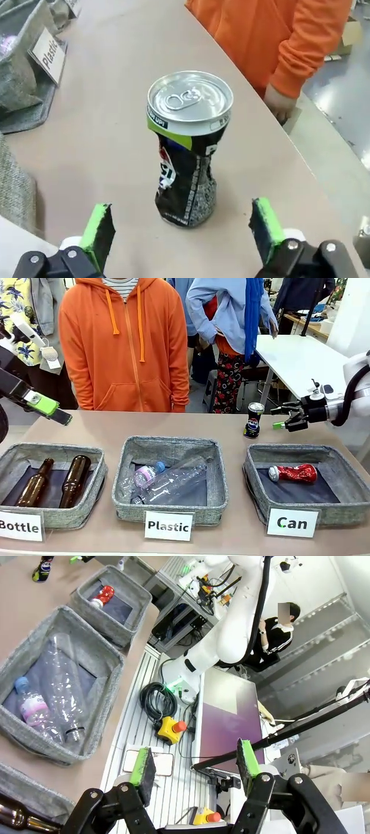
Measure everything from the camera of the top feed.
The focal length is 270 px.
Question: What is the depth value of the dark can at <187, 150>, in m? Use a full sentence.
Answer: The dark can at <187, 150> has a depth from the camera of 0.167 metres.

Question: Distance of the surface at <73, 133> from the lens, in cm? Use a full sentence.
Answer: The z-distance from the camera to the surface at <73, 133> is 32.1 centimetres.

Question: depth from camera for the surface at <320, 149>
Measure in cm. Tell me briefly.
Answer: The surface at <320, 149> is at a depth of 142.0 centimetres.

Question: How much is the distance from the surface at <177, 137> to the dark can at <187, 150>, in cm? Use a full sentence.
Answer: The vector from the surface at <177, 137> to the dark can at <187, 150> has a length of 1.7 centimetres.

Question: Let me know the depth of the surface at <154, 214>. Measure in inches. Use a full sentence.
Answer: The surface at <154, 214> has a depth from the camera of 9.6 inches.

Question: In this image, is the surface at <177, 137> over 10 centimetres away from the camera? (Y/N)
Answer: Y

